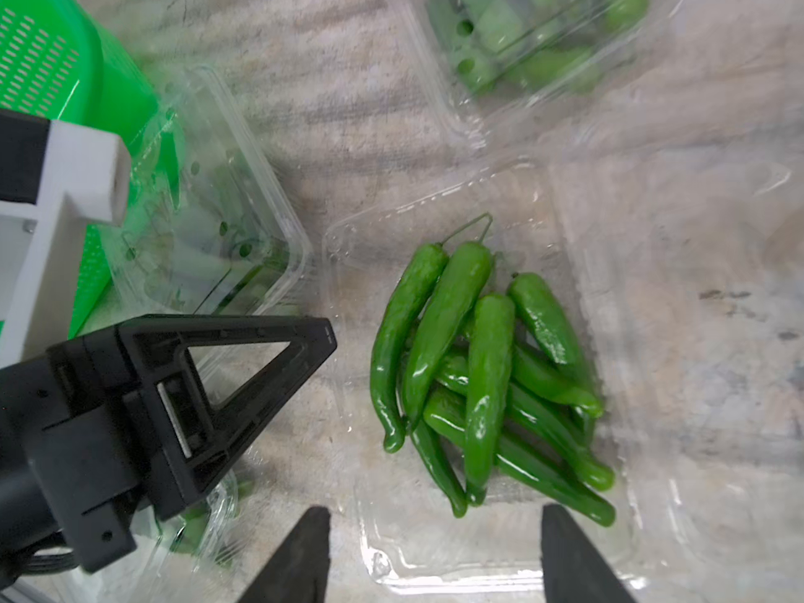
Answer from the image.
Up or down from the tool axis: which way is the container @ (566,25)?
up
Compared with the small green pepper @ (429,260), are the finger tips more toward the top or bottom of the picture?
bottom
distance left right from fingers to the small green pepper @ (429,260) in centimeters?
left 0.4 centimeters
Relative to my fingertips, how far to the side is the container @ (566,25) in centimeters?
right 6.4 centimeters
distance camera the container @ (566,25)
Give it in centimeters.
20.8 centimeters
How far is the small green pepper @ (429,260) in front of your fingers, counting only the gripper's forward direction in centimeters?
14.3 centimeters
